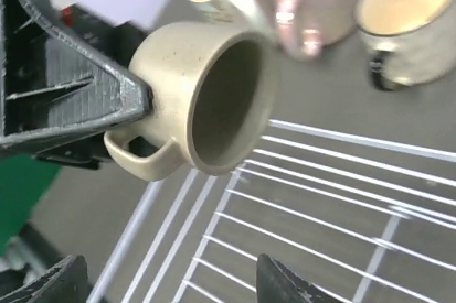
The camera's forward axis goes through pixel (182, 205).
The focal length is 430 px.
(1) Identify the handle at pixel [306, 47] and give its position relative to the camera as x, y, z in millimeters, using the axes x right, y up, z backward.
Solution: (146, 185, -506)
(2) where's the cup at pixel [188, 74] relative to the fingertips? xyz in millimeters, axes x right, y up, z backward
Solution: (6, 72, -21)
